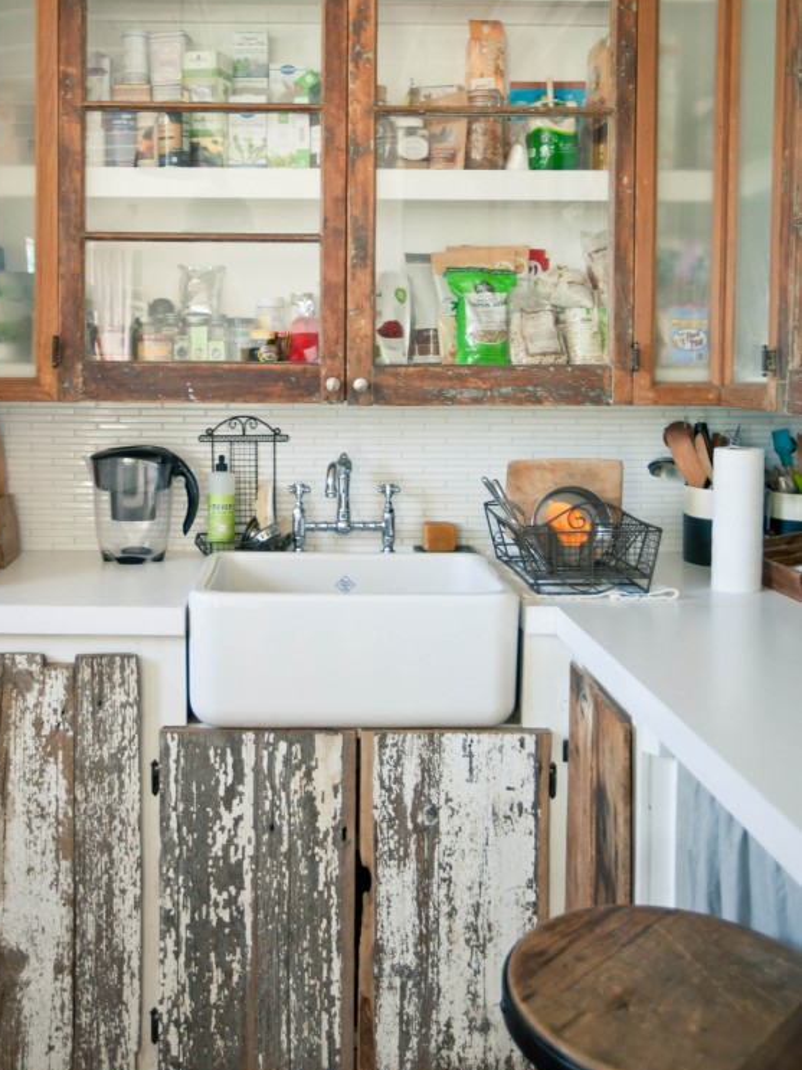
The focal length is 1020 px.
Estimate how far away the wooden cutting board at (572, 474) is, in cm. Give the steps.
Opposite edges: (505, 492), (623, 487)
Real size ≈ 29.1 cm
Size in the image = √((623 - 505)² + (492 - 487)²) = 118 px
Distance from the camera = focal length × real size / size in the image = 1020 × 29.1 / 118 = 251.5 cm
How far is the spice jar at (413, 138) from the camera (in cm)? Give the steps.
Opposite edges: (411, 116), (411, 167)
Real size ≈ 11.5 cm
Size in the image = 167 - 116 = 51 px
Distance from the camera = focal length × real size / size in the image = 1020 × 11.5 / 51 = 230.0 cm
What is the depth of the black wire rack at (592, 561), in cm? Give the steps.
Opposite edges: (491, 545), (658, 554)
Real size ≈ 36.5 cm
Size in the image = √((658 - 491)² + (554 - 545)²) = 167 px
Distance from the camera = focal length × real size / size in the image = 1020 × 36.5 / 167 = 222.9 cm
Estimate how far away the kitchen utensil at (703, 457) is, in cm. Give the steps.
Opposite edges: (700, 422), (708, 486)
Real size ≈ 15.7 cm
Size in the image = √((708 - 700)² + (486 - 422)²) = 64 px
Distance from the camera = focal length × real size / size in the image = 1020 × 15.7 / 64 = 250.2 cm
